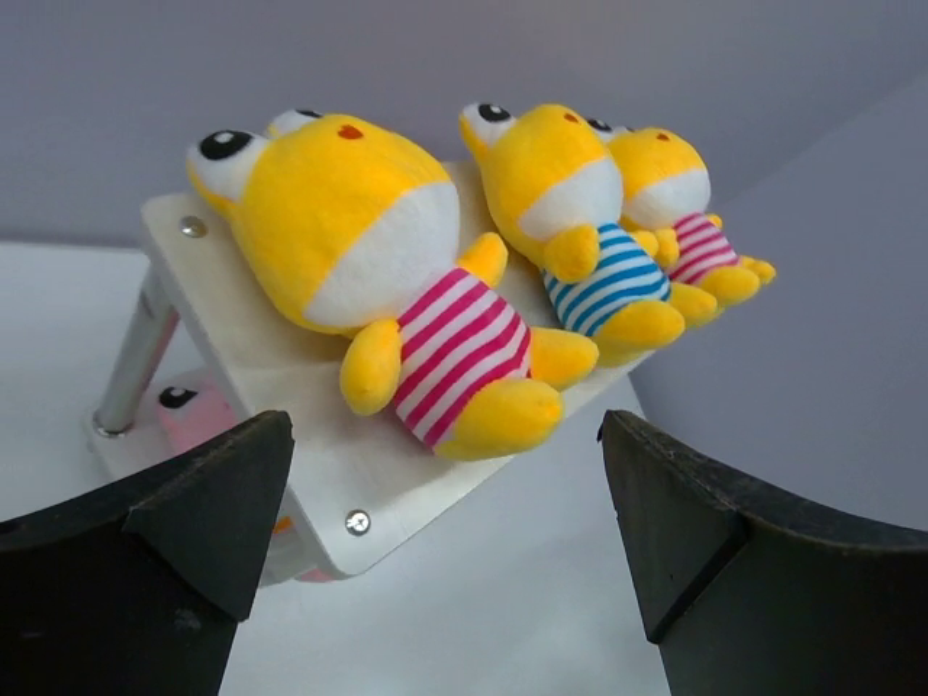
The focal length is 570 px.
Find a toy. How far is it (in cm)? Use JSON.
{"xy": [340, 209], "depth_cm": 23.2}
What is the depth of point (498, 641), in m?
0.666
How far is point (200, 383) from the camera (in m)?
0.481
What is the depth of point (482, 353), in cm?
25.3
